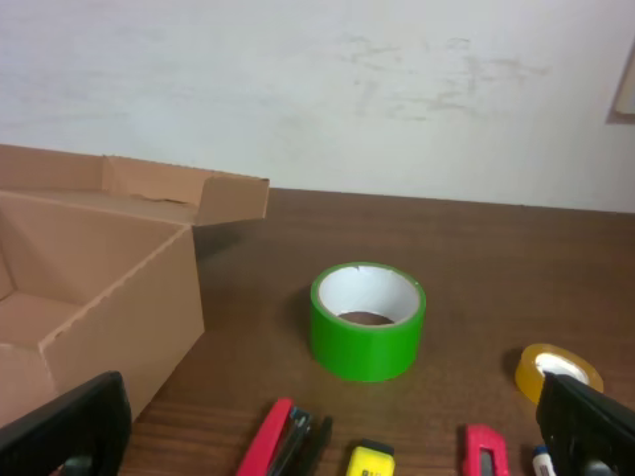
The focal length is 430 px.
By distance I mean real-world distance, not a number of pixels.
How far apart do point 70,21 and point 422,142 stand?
483 mm

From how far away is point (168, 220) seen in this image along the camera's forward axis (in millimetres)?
321

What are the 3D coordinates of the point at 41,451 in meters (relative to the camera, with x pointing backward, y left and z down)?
(-0.070, 0.044, 0.034)

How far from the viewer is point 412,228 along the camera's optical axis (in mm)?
542

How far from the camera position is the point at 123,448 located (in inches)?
3.77

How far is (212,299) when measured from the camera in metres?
0.401

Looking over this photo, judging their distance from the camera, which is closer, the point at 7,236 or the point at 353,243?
the point at 7,236

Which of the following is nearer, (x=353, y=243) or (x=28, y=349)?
(x=28, y=349)

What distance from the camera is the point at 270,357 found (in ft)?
1.112

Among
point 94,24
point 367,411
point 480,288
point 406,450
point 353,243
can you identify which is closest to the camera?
point 406,450

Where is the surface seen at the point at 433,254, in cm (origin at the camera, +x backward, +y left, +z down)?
(-48.7, -13.3, 1.9)

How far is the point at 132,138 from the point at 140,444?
472 millimetres

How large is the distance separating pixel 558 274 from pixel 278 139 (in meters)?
0.395

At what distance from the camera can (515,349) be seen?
351 mm

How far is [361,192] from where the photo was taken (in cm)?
63.3

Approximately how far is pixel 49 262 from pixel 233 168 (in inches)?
12.01

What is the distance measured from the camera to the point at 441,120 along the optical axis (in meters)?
0.572
